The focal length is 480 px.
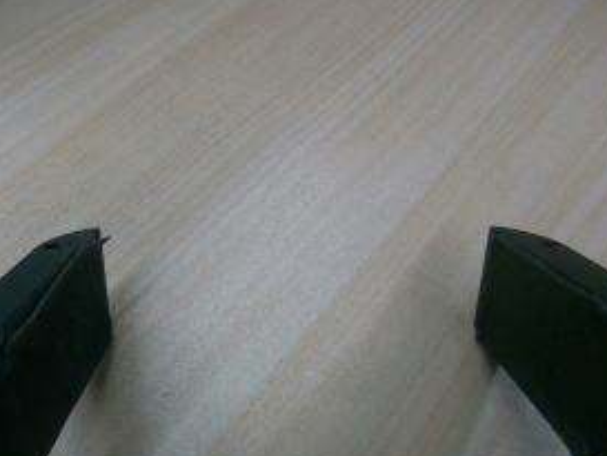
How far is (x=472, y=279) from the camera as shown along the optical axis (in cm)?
11.4

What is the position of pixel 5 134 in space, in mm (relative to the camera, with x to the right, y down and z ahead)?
(-79, -25, 121)

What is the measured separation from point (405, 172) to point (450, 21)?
6.2cm

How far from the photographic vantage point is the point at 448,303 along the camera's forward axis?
111 millimetres

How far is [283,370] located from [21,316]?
0.054 meters

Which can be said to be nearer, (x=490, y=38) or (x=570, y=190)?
(x=570, y=190)

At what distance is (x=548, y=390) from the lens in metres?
0.077

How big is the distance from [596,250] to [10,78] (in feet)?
0.528

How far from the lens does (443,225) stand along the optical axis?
0.394 ft

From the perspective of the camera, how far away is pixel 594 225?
0.124 meters

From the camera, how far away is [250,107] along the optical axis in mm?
132

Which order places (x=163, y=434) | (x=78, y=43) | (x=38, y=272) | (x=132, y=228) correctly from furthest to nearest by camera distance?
1. (x=78, y=43)
2. (x=132, y=228)
3. (x=163, y=434)
4. (x=38, y=272)

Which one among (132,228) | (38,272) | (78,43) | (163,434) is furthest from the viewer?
(78,43)

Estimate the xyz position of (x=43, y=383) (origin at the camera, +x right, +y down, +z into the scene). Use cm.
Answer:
(-3.7, 2.2, 6.5)

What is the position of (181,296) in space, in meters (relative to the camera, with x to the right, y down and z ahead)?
(-0.027, 0.015, 0.105)

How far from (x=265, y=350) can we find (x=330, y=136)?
0.195 feet

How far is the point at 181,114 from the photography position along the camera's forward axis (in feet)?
0.423

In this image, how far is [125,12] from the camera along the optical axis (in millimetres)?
147

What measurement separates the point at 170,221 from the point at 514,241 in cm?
7.3

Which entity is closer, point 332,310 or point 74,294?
point 74,294

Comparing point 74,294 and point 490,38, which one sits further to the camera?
point 490,38

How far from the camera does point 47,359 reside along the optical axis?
0.216 feet

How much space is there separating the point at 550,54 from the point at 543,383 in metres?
0.113
